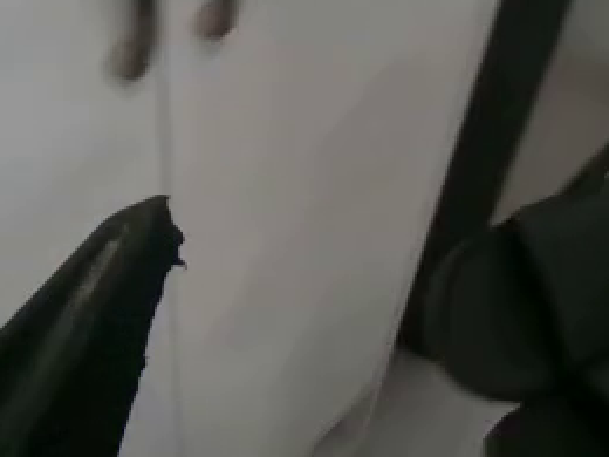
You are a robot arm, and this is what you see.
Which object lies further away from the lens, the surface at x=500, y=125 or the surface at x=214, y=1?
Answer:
surface at x=500, y=125
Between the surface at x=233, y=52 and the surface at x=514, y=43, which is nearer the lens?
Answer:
surface at x=233, y=52
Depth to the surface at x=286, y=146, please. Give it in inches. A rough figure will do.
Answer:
12
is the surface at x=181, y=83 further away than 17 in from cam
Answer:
no
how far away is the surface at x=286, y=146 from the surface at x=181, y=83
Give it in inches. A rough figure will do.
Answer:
3
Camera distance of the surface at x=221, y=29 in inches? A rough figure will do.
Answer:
9
